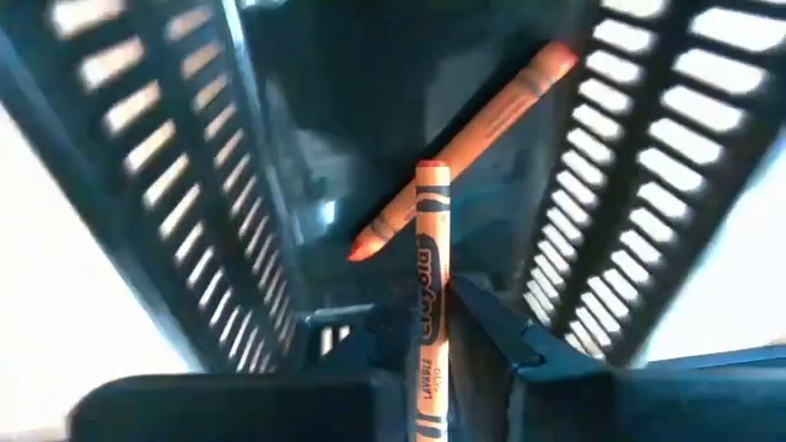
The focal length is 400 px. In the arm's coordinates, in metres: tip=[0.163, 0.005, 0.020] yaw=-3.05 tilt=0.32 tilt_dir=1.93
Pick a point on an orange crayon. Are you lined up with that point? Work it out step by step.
Orange crayon: pixel (430, 247)
Where the gripper would land: (424, 220)
Error right in the picture: about -0.003 m
Error up in the picture: about 0.014 m, ignoring height (the point only appears below the landing spot because of the viewpoint)
Picture right, in the arm's axes = (cos(yaw), sin(yaw)) = (cos(-3.05), sin(-3.05)) = (-0.996, -0.091)
Picture up, in the arm's axes = (-sin(yaw), cos(yaw)) = (0.091, -0.996)
Move = error right * picture right + error up * picture up = -0.003 * (-0.996, -0.091) + 0.014 * (0.091, -0.996) = (0.004, -0.014) m
Goal = tip + move = (0.163, 0.005) + (0.004, -0.014) = (0.167, -0.009) m
Length of the move = sqrt(0.004^2 + (-0.014)^2) = 0.015 m
Lined up (within 0.02 m)? 0.015 < 0.02, so yes
